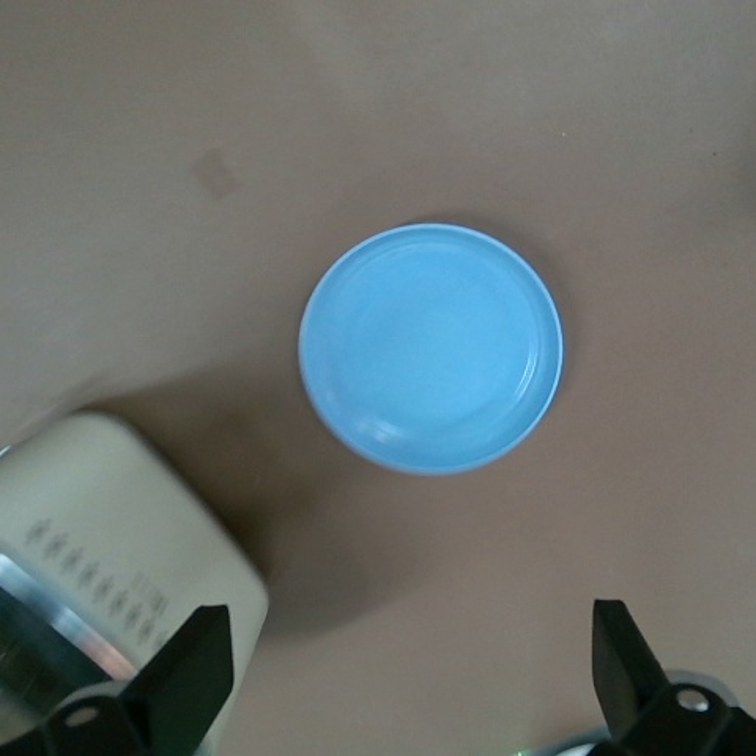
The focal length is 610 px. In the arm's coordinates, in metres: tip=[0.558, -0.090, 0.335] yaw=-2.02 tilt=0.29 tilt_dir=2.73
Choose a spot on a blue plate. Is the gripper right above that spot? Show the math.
Blue plate: pixel (430, 334)
Going straight down, the gripper lands at: (435, 309)
Offset right in the image ≈ -0.005 m
Offset up in the image ≈ -0.019 m
Image right, in the arm's axes = (cos(yaw), sin(yaw)) = (cos(-2.02), sin(-2.02)) = (-0.434, -0.901)
Image up, in the arm's axes = (-sin(yaw), cos(yaw)) = (0.901, -0.434)
Move = offset right × image right + offset up × image up = -0.005 × (-0.434, -0.901) + (-0.019) × (0.901, -0.434) = (-0.015, 0.013) m
New position = tip + move = (0.558, -0.090) + (-0.015, 0.013) = (0.543, -0.077) m
Distance to move = √((-0.015)² + 0.013²) = 0.01985 m
Lined up (within 0.02 m)? 0.01985 < 0.02, so yes
